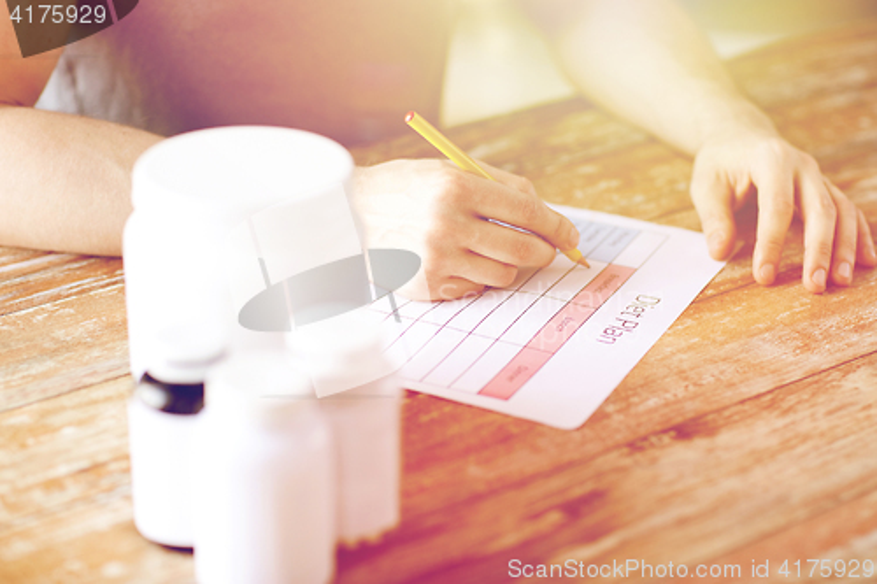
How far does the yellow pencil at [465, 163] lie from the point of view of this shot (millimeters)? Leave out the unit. 820
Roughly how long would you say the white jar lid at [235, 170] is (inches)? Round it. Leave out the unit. 4
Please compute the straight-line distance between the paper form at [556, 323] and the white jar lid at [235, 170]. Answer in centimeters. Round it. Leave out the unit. 27
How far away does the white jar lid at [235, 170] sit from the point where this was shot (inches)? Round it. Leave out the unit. 22
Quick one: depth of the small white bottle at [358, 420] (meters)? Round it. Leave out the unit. 0.53
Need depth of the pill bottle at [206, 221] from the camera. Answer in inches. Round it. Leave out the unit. 21
